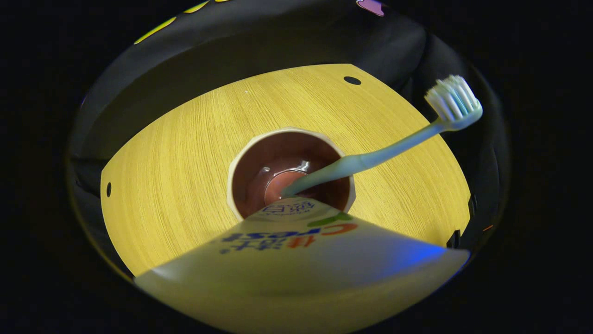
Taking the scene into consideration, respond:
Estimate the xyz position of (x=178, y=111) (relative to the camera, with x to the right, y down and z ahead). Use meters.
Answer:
(-0.410, -0.234, 0.360)

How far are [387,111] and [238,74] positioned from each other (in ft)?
1.720

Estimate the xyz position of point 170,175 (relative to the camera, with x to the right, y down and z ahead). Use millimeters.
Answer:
(-324, 16, 285)

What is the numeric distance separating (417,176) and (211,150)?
544 millimetres

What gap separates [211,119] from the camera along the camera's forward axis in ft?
1.140

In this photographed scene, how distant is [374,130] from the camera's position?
357 mm

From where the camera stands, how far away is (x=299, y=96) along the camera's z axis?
1.256ft

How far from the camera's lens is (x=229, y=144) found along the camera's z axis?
0.321 m

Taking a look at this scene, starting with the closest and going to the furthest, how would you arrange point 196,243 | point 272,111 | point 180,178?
point 196,243 < point 180,178 < point 272,111

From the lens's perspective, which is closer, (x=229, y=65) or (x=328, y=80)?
(x=229, y=65)

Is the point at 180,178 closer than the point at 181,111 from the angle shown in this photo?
Yes

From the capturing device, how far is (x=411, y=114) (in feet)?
1.310

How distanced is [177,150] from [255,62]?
39.8 cm

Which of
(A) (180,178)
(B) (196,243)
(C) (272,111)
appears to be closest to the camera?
(B) (196,243)

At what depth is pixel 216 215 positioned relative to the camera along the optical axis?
250mm

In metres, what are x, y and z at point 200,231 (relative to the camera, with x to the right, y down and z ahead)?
(-0.186, 0.137, 0.226)

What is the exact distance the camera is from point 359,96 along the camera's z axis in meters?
0.401

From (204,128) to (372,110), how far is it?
1.633 feet

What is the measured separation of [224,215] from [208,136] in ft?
0.754

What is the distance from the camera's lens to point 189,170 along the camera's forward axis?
0.963 ft

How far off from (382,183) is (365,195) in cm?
6.1

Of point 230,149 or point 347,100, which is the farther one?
point 347,100

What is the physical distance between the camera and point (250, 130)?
1.095 feet
